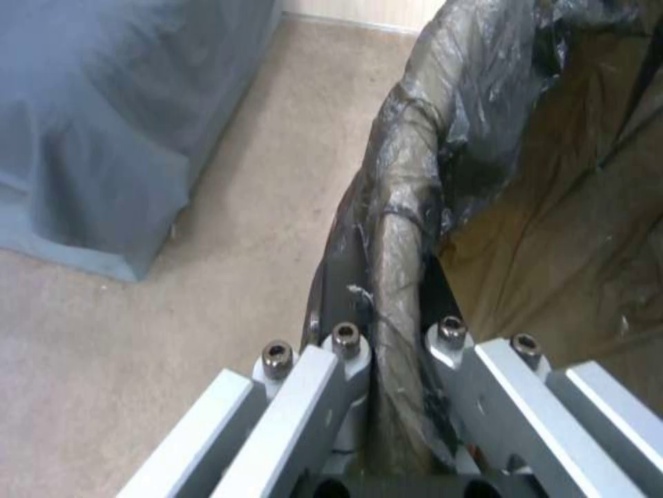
Query: How far into the scene is the surface at (120, 452), counting from the camera? Tell me briefly.
Result: The camera is separated from the surface at (120, 452) by 17.8 inches.
Query: How far into the scene is the surface at (41, 216), counting from the camera? Tell me briefly.
Result: The camera is separated from the surface at (41, 216) by 15.0 inches.
Query: How far into the scene is the surface at (338, 21), counting from the camera? Tell me briefly.
Result: The camera is separated from the surface at (338, 21) by 39.4 inches.
